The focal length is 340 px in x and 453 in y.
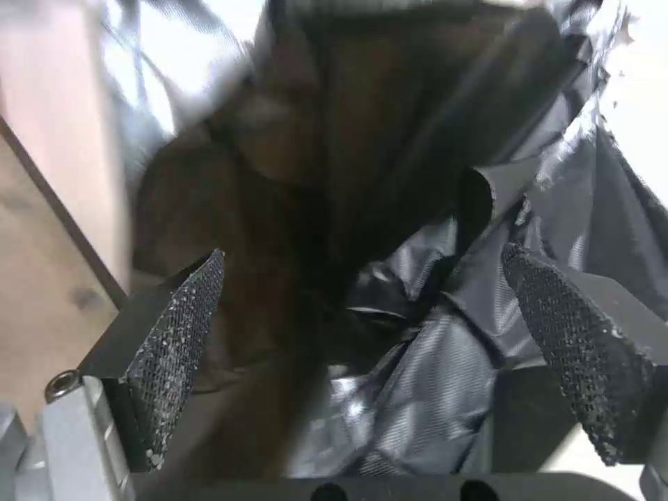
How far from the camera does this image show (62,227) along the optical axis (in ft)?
3.162

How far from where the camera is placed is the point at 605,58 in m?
0.247

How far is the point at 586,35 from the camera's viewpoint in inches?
9.59
